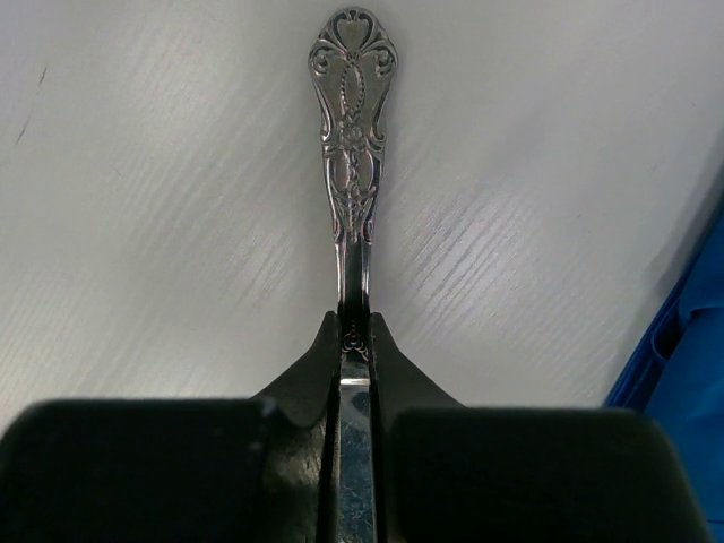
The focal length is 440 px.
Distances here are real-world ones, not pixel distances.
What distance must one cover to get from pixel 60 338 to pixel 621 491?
0.184m

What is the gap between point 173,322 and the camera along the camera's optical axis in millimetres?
159

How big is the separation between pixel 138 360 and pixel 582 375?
0.168 metres

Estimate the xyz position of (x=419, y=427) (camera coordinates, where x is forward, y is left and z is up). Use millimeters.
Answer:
(40, -5, -14)

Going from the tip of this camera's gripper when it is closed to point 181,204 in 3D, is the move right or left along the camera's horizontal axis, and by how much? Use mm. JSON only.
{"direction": "left", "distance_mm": 57}

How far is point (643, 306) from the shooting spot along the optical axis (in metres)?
0.160

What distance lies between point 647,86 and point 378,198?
0.294ft

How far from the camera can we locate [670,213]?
148mm

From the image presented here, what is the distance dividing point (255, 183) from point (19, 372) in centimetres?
11.8

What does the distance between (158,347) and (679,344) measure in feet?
0.600

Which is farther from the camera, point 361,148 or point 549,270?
point 549,270

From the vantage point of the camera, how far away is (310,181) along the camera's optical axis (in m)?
0.143

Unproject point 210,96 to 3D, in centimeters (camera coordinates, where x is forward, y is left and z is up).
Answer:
(13.4, 4.7, 5.3)

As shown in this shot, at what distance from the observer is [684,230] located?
0.493 feet

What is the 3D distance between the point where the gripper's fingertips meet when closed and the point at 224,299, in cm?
4.8

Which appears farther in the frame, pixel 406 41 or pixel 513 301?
pixel 513 301

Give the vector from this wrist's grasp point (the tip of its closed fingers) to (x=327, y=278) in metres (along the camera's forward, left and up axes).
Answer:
(0.005, 0.010, 0.015)

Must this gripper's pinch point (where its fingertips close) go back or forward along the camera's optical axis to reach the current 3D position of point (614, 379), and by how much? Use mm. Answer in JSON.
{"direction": "forward", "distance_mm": 21}

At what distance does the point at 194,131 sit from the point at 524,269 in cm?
11.8

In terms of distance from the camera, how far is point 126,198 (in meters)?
0.144

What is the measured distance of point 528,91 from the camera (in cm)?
13.5

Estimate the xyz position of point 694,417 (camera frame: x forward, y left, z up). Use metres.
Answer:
(0.151, -0.114, -0.051)

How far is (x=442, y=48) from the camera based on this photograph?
0.131 meters

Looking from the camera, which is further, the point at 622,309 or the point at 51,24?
the point at 622,309

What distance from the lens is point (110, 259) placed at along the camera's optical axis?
5.95 inches
